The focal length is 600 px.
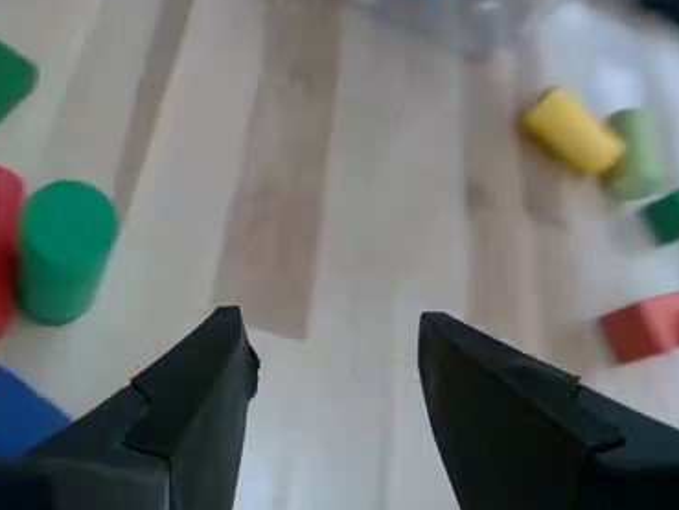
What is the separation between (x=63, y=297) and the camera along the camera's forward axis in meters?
0.196

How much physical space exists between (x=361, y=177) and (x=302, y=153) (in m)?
0.035

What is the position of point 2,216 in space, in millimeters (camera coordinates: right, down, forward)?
(-120, -14, 203)

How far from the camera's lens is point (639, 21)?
55.6 cm

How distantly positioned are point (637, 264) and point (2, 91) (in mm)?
377

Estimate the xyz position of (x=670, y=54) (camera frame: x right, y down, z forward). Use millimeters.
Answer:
(294, -180, 554)

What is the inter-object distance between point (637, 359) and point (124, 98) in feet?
1.000

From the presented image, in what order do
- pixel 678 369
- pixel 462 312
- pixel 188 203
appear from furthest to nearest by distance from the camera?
pixel 678 369
pixel 462 312
pixel 188 203

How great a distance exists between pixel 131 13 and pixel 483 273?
0.232 meters

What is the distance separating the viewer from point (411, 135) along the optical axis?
1.166ft

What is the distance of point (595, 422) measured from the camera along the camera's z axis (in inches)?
2.71

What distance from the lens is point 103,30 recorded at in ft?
0.933

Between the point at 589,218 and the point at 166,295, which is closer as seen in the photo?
the point at 166,295

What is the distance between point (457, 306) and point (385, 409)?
0.241 ft

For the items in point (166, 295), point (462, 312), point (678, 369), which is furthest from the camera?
point (678, 369)

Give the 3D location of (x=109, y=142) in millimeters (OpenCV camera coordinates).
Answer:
(-104, -51, 261)

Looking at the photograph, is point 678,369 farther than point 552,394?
Yes

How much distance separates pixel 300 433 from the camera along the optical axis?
0.819 feet

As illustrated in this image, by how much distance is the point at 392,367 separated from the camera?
284 millimetres

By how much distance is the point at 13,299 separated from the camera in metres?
0.204

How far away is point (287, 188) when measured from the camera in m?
0.298

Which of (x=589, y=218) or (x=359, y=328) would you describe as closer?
(x=359, y=328)

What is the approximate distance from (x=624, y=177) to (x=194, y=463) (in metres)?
0.406
